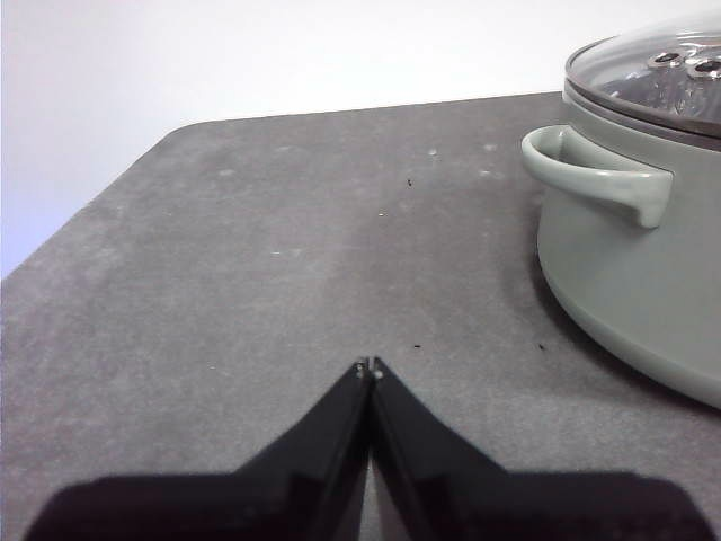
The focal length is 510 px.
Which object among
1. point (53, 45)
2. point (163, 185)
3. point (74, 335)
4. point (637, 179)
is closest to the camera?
point (637, 179)

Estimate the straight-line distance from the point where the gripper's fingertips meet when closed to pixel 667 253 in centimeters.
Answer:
15.3

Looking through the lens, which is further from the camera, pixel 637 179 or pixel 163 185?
pixel 163 185

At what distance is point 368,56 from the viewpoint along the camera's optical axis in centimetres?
70.8

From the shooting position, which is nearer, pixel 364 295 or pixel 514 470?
pixel 514 470

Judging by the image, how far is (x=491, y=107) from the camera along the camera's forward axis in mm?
690

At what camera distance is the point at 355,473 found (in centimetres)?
10.5

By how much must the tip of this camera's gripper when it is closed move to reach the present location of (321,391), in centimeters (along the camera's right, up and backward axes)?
(-2.7, -4.1, -15.4)

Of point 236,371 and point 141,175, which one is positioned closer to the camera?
point 236,371

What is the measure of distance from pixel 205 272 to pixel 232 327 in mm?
82

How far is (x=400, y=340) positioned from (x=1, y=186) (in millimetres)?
764

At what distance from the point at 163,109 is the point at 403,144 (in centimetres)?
36.6

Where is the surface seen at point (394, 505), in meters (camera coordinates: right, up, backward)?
(0.005, -0.041, -0.090)

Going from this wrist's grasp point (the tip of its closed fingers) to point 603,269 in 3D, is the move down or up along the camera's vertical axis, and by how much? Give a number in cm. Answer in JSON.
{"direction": "up", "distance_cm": 2.8}

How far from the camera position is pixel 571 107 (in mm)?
257

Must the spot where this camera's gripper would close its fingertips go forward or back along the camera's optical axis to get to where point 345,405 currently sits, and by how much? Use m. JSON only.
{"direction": "back", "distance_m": 0.031}

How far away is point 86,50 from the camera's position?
69.2cm

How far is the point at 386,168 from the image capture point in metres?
0.552

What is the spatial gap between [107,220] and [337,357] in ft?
1.072

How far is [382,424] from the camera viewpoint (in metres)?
0.097

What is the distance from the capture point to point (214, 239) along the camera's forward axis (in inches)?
17.76

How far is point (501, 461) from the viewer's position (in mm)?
239

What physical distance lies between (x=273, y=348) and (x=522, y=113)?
492 millimetres

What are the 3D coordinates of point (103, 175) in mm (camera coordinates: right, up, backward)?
(-403, 146, -780)

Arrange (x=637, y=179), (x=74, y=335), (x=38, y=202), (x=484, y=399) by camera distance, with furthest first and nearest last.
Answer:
(x=38, y=202) → (x=74, y=335) → (x=484, y=399) → (x=637, y=179)

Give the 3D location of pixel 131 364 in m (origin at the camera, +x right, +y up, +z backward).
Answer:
(-0.149, -0.058, -0.322)

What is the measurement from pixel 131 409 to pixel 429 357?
0.173 m
